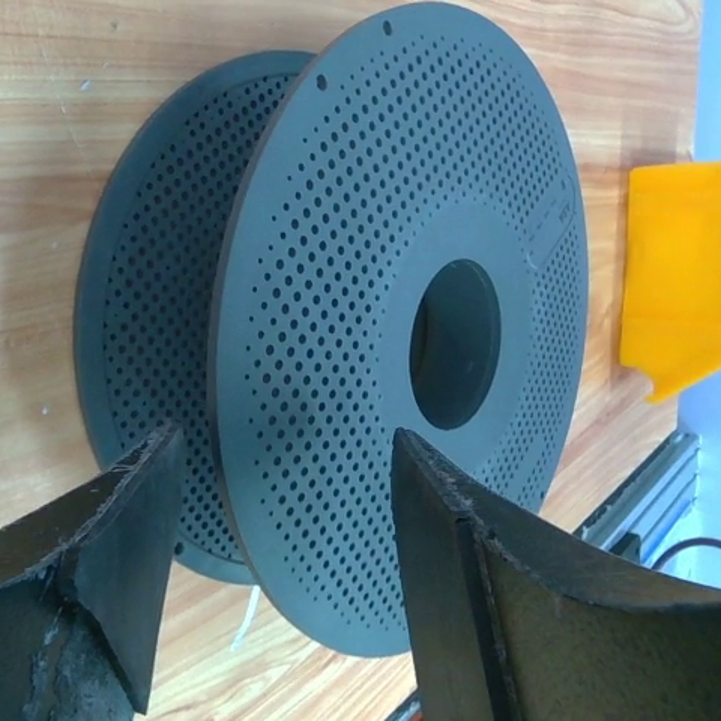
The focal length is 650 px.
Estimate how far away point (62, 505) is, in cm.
9.5
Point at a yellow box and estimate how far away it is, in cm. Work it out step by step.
Position in the image: (708, 206)
Opposite edges: (698, 380), (710, 162)
Size in the image = sqrt((710 - 698)**2 + (380 - 162)**2) = 218 px
Actual size ~ 14.7 cm
Distance from the camera = focal length * actual size / size in the image = 650 * 14.7 / 218 = 43.8 cm
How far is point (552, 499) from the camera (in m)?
0.440
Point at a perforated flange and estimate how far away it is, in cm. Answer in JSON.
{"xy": [398, 316], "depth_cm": 18.1}
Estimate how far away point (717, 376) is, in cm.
67.4
